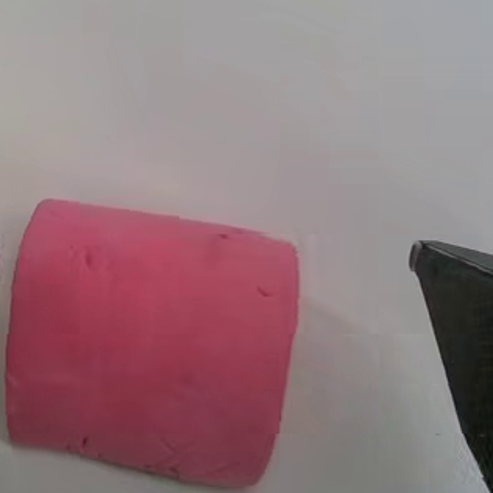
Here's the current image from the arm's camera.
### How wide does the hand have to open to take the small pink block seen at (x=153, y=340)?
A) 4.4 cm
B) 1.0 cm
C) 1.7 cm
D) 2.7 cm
A) 4.4 cm

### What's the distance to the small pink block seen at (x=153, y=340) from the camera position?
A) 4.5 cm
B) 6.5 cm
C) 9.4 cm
C) 9.4 cm

